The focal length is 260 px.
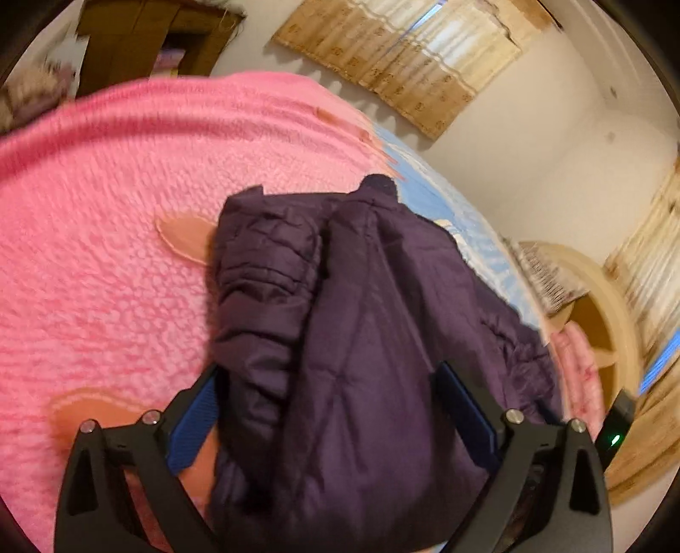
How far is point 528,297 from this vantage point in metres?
0.811

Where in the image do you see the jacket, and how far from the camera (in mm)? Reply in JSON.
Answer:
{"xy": [374, 340], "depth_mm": 100}

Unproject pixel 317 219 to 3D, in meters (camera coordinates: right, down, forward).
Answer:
(-0.006, -0.036, 0.129)

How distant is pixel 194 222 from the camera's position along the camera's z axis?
0.391ft

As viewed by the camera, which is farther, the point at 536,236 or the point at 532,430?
the point at 536,236

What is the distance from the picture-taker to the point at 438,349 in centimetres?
11.4

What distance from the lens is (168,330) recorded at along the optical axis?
0.088 metres

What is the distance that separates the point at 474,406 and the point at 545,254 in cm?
170.9

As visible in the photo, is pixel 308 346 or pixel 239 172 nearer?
pixel 308 346

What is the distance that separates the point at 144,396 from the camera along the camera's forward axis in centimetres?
6.9

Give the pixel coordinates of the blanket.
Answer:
(106, 221)

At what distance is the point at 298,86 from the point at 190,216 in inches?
22.45

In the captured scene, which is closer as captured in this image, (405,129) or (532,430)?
(532,430)

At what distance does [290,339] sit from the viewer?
3.56 inches

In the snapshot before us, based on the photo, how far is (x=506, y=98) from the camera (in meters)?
1.190

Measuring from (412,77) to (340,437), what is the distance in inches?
74.13

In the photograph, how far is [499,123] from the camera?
1.347m

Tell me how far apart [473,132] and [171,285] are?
207.9cm

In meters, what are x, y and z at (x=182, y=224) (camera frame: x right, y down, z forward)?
(-0.074, -0.033, 0.114)
